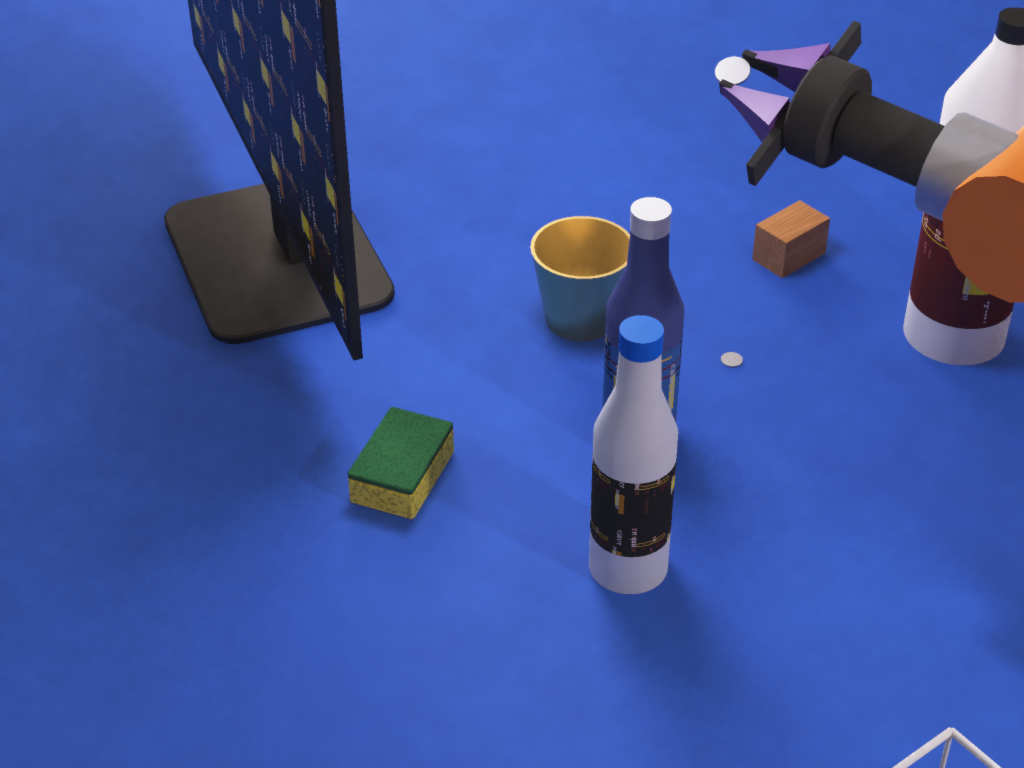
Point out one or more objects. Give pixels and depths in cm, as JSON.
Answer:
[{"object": "cup", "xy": [578, 256], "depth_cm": 158.2}, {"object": "monitor", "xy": [299, 170], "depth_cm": 142.6}]

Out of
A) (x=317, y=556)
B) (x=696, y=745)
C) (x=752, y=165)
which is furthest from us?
(x=317, y=556)

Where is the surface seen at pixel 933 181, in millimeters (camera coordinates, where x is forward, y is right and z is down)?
(1106, 261, -125)

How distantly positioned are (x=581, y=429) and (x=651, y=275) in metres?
0.190

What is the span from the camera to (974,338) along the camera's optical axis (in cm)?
151.5

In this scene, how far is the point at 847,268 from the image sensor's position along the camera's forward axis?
163.8cm

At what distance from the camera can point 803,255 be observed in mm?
1631

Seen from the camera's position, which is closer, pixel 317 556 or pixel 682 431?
pixel 317 556

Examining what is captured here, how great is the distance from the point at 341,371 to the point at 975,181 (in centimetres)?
63.6

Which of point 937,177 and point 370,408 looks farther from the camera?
point 370,408

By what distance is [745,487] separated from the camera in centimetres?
142.2

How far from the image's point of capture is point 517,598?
1334 mm

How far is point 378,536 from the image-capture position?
138.3 centimetres

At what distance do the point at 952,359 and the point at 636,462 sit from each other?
0.413 m

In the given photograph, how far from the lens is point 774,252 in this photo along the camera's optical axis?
1619mm

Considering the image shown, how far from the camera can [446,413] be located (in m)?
1.490

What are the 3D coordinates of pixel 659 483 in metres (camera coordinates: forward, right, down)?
(1.268, 0.105, 0.071)

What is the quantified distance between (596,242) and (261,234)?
0.321m
